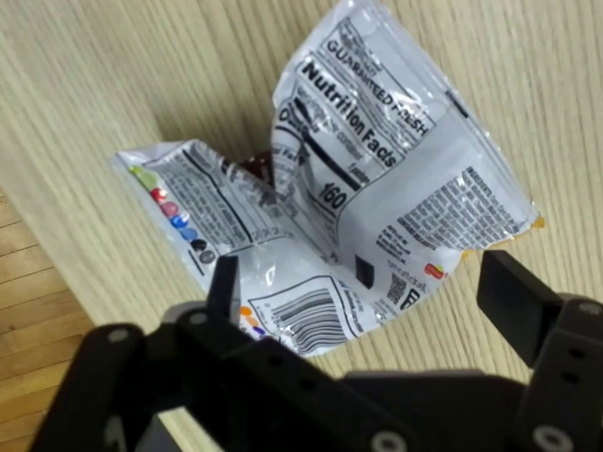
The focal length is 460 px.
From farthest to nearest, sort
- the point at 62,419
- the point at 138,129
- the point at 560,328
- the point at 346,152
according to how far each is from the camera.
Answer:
the point at 138,129 → the point at 346,152 → the point at 560,328 → the point at 62,419

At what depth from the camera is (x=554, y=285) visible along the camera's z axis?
0.209 metres

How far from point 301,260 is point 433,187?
49 mm

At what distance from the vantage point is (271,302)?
0.541 ft

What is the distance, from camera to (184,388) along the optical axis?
116mm

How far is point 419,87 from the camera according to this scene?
0.460 feet

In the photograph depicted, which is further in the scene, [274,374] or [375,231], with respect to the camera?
[375,231]

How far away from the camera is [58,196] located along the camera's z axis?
0.179m

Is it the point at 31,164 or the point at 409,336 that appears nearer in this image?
the point at 31,164

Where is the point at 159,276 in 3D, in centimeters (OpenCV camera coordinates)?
(-6.1, 2.2, 19.6)

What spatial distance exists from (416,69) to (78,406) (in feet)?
0.401

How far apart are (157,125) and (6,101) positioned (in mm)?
55

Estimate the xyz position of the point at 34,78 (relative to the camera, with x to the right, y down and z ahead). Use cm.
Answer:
(-9.7, -5.4, 16.1)

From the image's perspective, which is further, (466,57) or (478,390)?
(466,57)

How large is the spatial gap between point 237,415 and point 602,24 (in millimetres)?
177

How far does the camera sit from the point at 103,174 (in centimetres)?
17.7

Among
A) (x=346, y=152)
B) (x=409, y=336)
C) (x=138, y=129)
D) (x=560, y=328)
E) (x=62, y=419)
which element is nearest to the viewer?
(x=62, y=419)

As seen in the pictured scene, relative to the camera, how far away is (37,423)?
3.803 ft

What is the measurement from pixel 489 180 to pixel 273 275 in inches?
3.07

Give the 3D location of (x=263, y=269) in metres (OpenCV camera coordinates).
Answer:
(-0.013, 0.015, 0.159)

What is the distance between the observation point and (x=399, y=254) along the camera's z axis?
0.167 m

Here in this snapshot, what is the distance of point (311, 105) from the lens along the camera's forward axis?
14.3 cm

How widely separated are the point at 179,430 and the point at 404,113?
18.2cm
